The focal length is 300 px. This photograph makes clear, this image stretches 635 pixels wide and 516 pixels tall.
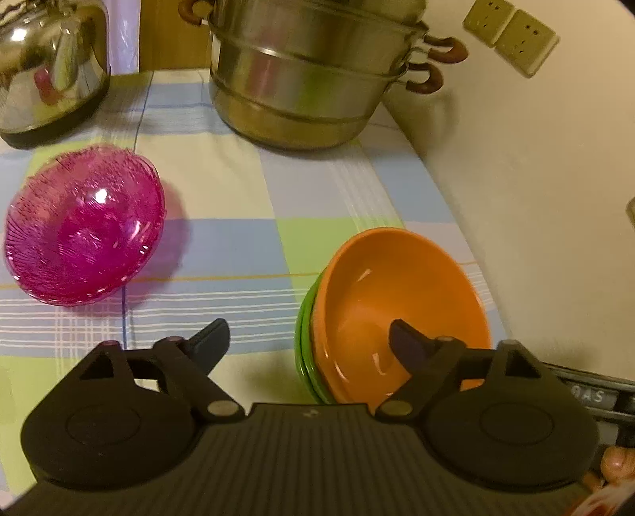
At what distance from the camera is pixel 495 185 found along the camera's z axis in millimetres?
369

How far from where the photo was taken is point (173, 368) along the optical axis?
2.99 inches

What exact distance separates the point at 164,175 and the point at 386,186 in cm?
30.4

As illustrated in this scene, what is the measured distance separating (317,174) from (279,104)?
0.110 m

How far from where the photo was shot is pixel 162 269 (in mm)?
260

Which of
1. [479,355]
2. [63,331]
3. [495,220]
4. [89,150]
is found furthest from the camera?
[495,220]

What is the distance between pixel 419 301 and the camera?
21.7 cm

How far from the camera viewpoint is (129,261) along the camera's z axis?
0.219 meters

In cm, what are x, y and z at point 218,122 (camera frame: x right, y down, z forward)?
(-13.2, -18.9, 39.0)

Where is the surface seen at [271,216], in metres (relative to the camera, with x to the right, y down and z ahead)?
(-0.043, -0.039, 0.330)

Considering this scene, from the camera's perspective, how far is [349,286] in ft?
0.698

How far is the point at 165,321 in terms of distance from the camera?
0.777 feet

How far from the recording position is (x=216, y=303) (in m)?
0.261

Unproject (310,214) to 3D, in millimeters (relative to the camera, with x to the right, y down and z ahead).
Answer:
(1, -44, 348)

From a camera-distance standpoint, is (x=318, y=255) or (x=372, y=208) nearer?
(x=318, y=255)

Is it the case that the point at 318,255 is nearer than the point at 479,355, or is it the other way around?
the point at 479,355

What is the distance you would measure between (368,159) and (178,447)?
0.451 meters

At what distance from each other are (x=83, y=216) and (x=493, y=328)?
522 millimetres

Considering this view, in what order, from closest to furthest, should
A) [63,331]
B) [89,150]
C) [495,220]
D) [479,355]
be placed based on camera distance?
[479,355], [63,331], [89,150], [495,220]

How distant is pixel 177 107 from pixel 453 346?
1.524 feet

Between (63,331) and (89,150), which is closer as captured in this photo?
(63,331)

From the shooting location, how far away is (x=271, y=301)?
278 millimetres

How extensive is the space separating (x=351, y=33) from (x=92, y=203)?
1.054 feet
